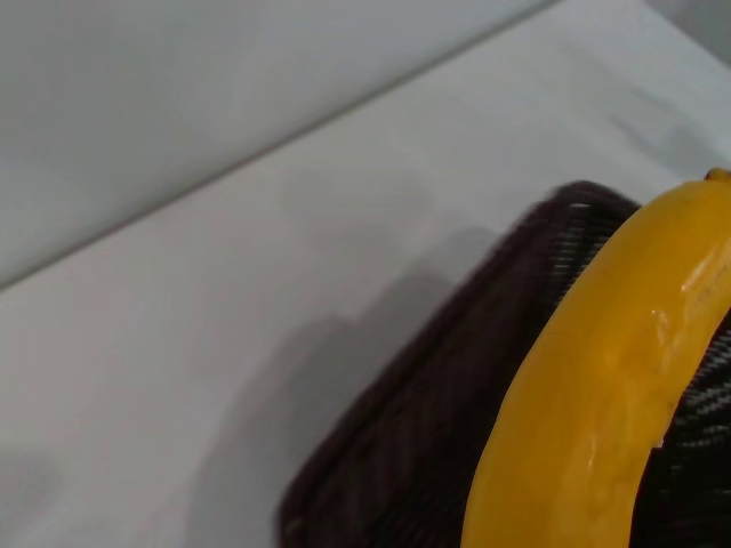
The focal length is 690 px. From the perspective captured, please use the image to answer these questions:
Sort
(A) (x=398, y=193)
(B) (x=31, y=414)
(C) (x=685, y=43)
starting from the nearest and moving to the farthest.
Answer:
(B) (x=31, y=414) → (A) (x=398, y=193) → (C) (x=685, y=43)

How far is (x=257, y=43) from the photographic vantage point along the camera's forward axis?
432 millimetres

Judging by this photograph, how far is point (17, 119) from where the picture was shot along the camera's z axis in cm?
35.4

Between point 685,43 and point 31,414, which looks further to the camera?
point 685,43

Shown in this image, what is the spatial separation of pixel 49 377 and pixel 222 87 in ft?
0.66

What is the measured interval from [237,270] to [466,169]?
212mm

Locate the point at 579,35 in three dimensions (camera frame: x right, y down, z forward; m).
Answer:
(0.222, -0.242, 0.703)

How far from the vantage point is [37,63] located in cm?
33.7

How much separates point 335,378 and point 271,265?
8.8 cm

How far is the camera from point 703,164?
64.0 centimetres

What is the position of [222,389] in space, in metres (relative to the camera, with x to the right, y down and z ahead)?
(-0.078, 0.065, 0.403)

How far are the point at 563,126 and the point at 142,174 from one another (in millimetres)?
368

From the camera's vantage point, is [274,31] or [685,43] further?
[685,43]

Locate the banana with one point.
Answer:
(594, 389)

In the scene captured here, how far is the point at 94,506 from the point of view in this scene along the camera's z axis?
35.2 centimetres

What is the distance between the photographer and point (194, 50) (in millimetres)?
402

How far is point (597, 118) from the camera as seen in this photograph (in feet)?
2.09

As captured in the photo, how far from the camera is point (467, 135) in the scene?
576mm
